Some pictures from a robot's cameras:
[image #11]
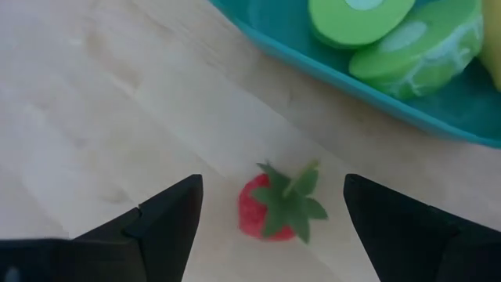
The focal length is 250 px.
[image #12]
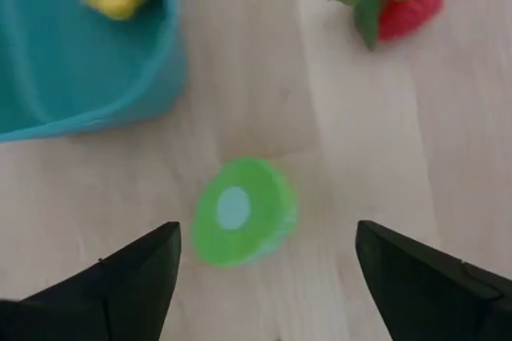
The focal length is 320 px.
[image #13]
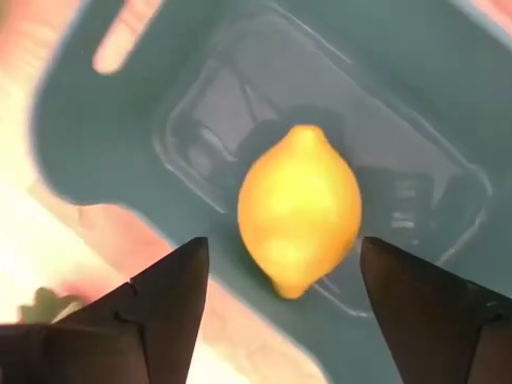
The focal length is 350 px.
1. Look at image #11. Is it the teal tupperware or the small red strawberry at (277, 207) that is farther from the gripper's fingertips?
the teal tupperware
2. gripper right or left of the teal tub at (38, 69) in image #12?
right
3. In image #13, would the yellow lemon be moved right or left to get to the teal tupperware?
right
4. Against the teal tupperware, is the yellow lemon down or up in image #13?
down
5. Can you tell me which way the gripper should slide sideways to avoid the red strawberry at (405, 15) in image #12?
left
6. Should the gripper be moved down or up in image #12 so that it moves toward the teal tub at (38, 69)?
up
